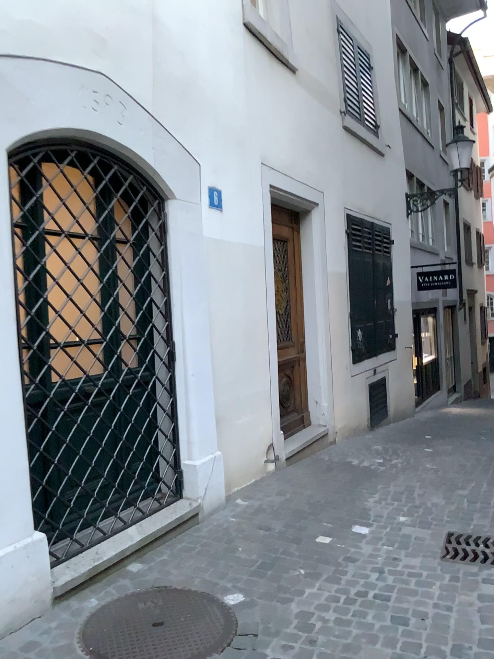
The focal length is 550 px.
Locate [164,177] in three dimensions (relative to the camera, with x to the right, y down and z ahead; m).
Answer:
(-0.55, -0.98, 3.73)

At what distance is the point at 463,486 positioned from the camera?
453 centimetres

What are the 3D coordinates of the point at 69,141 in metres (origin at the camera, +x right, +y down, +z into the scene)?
(-1.02, -1.04, 3.18)

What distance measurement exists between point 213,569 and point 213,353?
5.52 ft

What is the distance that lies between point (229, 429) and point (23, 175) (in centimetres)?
258

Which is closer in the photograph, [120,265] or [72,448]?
[72,448]

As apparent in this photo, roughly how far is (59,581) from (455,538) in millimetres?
2417

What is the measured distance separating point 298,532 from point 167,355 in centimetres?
147

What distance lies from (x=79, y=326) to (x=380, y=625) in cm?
223

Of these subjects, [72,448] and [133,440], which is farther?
[133,440]

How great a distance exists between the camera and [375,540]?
3.51m

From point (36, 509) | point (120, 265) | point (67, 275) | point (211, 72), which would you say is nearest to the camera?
point (36, 509)

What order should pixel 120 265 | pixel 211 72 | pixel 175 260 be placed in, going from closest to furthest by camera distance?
pixel 120 265, pixel 175 260, pixel 211 72

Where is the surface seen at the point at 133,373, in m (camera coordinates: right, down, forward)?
(-0.73, 0.33, 3.58)

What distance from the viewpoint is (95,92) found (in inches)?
124

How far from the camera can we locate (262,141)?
5.00 meters

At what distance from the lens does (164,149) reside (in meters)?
3.75

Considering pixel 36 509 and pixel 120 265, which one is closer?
pixel 36 509

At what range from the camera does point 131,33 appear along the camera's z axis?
3.39m

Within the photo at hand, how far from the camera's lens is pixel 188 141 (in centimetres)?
398

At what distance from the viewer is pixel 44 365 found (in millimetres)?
3090

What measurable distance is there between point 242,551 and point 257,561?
0.17 meters

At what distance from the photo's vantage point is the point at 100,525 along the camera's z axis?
334cm
